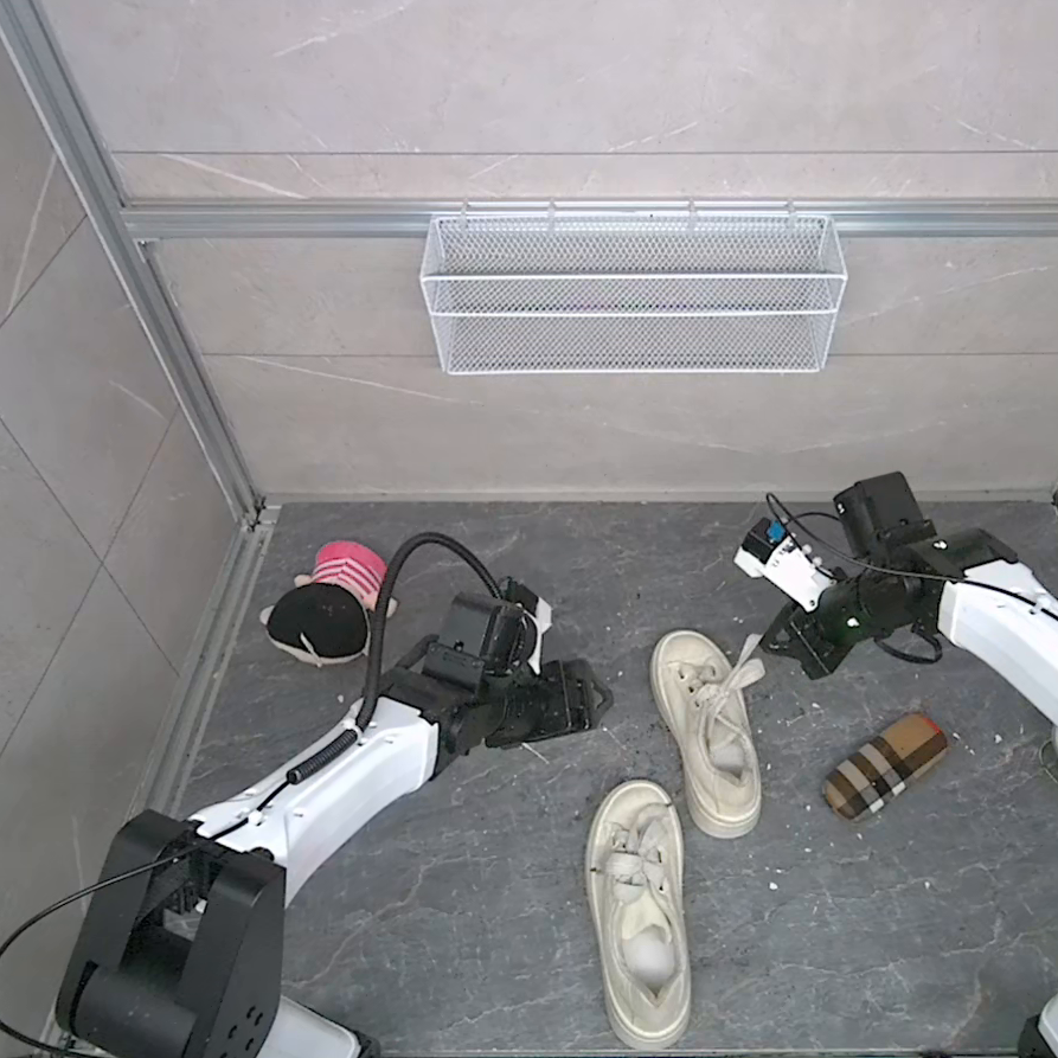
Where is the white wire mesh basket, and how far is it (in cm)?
(489, 309), 95.6 cm
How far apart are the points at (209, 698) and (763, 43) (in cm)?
93.6
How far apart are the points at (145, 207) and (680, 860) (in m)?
0.890
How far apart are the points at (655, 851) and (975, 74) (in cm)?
81.5
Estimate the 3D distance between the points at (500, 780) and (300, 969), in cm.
26.4
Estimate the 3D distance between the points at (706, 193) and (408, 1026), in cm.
89.0
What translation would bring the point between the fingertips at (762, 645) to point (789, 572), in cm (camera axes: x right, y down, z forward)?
1.2, -7.5, -8.3
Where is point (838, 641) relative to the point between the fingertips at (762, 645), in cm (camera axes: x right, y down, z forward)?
5.4, -1.1, -9.8
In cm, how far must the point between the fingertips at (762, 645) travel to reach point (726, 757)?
13.0
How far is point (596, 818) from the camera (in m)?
0.897
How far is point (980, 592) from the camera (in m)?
0.616
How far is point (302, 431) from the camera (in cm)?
118.1
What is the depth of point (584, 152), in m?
0.892
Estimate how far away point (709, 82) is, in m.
0.839
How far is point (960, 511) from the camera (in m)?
1.230
